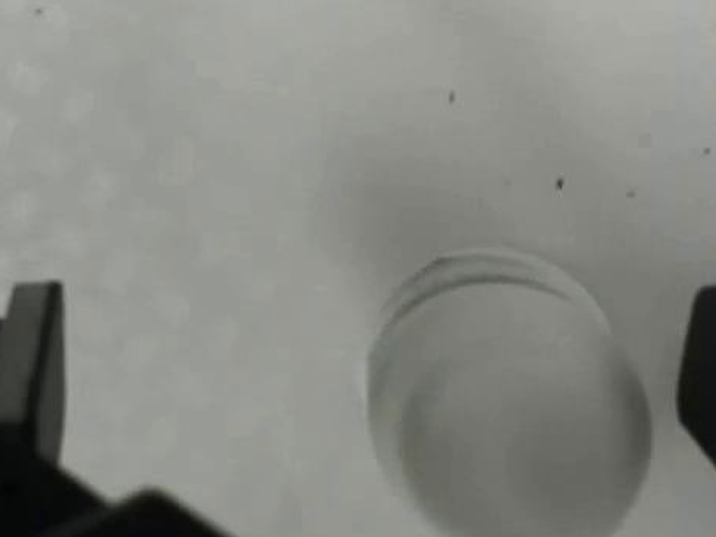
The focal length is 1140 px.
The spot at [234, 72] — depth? Around 0.215 metres.
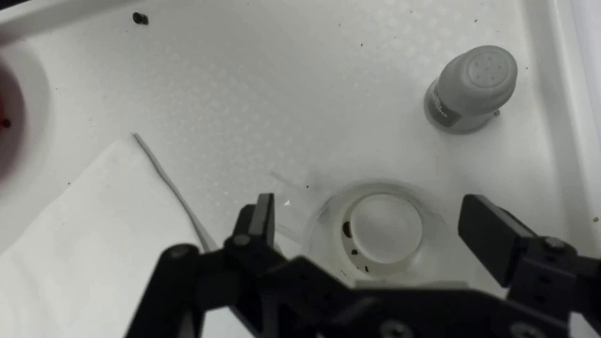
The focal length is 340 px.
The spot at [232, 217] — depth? Around 0.287 metres.
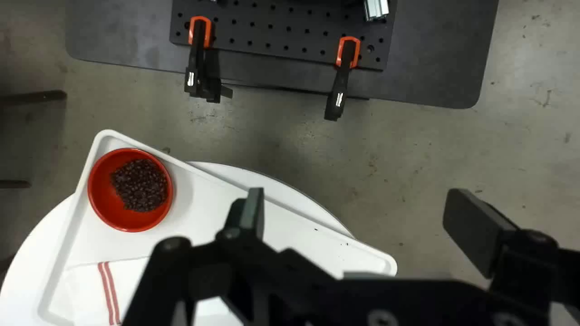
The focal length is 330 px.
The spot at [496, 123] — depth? Around 1.373 metres.
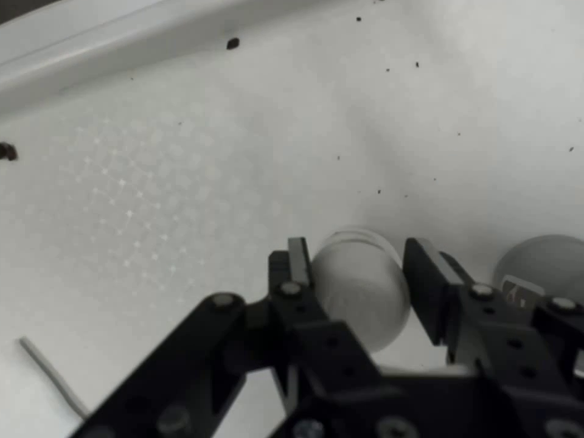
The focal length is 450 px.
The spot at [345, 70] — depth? Around 0.204 metres.
